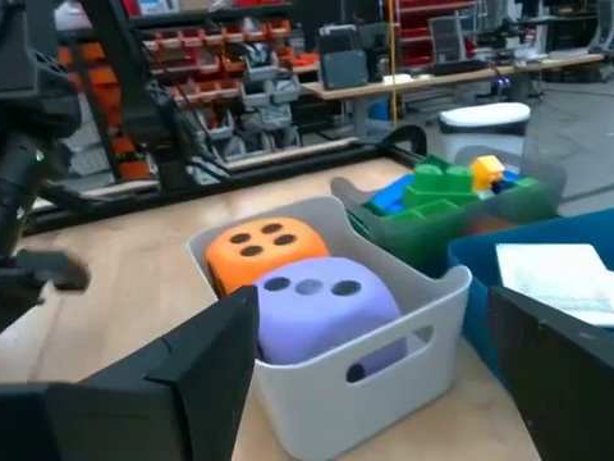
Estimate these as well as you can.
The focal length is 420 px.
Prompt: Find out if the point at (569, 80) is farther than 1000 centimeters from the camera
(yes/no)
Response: No.

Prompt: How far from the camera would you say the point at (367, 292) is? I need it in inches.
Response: 9.1 inches from the camera.

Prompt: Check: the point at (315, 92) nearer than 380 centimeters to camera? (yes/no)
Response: Yes.

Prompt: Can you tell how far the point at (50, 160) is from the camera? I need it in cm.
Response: About 39.5 centimeters.

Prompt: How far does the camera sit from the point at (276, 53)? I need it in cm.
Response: It's 219.7 centimeters away.

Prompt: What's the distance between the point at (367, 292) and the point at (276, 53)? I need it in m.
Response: Estimated: 2.200 meters.

